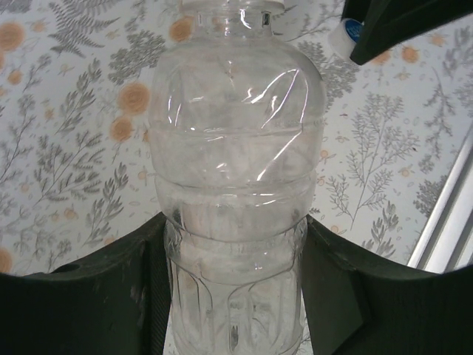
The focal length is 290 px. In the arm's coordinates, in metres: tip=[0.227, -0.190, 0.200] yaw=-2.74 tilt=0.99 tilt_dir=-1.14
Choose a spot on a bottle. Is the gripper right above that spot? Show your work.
Bottle: pixel (236, 147)
Spot straight below the gripper: (236, 214)
Gap right in the picture ≈ 0.004 m
Gap up in the picture ≈ 0.022 m
Picture right, in the arm's axes = (cos(yaw), sin(yaw)) = (cos(-2.74), sin(-2.74)) = (-0.920, -0.391)
Picture up, in the arm's axes = (-sin(yaw), cos(yaw)) = (0.391, -0.920)
Move = gap right · picture right + gap up · picture up = 0.004 · (-0.920, -0.391) + 0.022 · (0.391, -0.920) = (0.005, -0.022) m
Target = tip + move = (0.227, -0.190) + (0.005, -0.022) = (0.232, -0.212) m
Length of the move = √(0.005² + (-0.022)²) = 0.023 m
Lined up (within 0.02 m)? 0.023 ≥ 0.02, so no
